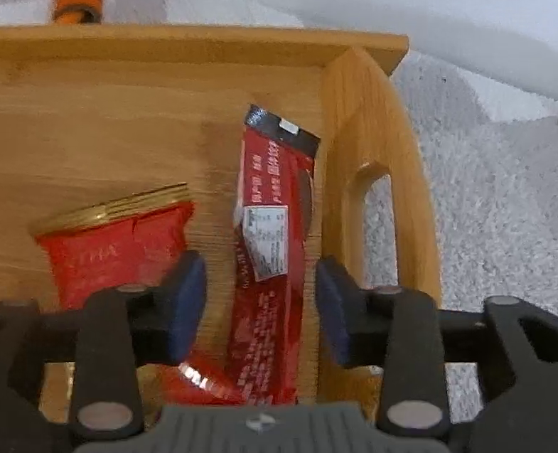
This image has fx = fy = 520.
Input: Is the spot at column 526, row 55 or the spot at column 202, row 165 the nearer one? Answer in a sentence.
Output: Between the spot at column 526, row 55 and the spot at column 202, row 165, the one that comes first in depth is the spot at column 202, row 165.
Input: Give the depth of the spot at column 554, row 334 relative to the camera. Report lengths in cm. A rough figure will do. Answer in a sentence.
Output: The depth of the spot at column 554, row 334 is 8 centimetres.
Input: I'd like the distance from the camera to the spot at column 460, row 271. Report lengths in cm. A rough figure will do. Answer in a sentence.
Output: The distance from the camera to the spot at column 460, row 271 comes out to 21 centimetres.
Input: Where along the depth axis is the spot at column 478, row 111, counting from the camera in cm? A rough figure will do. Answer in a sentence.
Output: The spot at column 478, row 111 sits 27 centimetres from the camera.
